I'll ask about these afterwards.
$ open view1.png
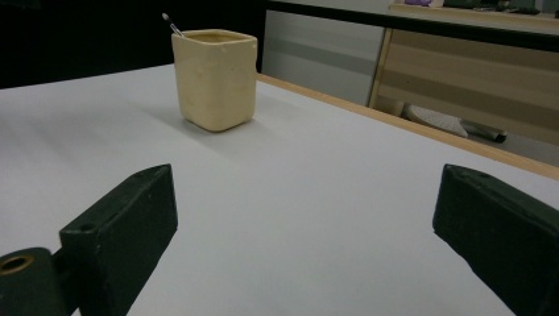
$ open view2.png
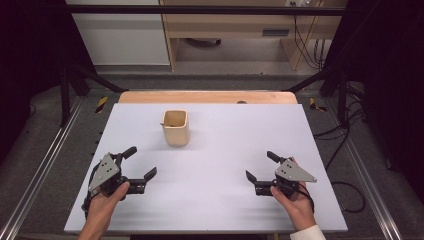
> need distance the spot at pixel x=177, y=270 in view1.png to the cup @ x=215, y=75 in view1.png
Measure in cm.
21.3 cm
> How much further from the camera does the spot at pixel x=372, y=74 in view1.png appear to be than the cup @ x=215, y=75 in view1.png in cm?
114.2 cm
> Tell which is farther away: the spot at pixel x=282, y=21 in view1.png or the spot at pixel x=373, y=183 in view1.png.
The spot at pixel x=282, y=21 in view1.png
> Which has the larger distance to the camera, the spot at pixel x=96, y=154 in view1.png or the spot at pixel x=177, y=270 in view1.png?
The spot at pixel x=96, y=154 in view1.png
